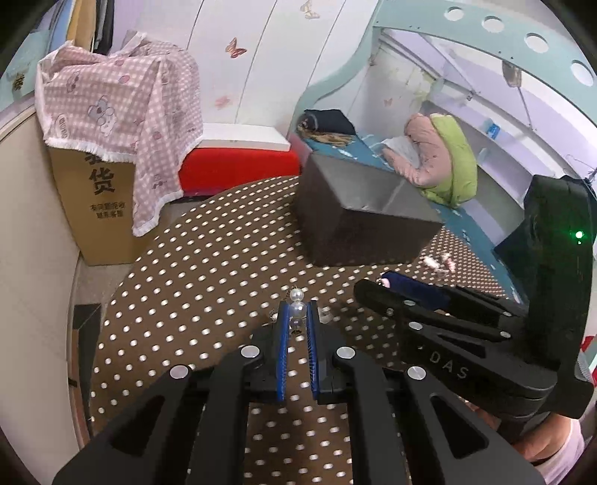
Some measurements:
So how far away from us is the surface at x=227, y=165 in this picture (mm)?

I'd estimate 1128 millimeters.

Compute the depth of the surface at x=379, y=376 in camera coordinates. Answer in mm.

Its depth is about 62 millimeters.

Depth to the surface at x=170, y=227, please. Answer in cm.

About 18.8 centimeters.

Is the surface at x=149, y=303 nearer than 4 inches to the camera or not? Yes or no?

no

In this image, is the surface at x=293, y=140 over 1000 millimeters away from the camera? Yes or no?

yes

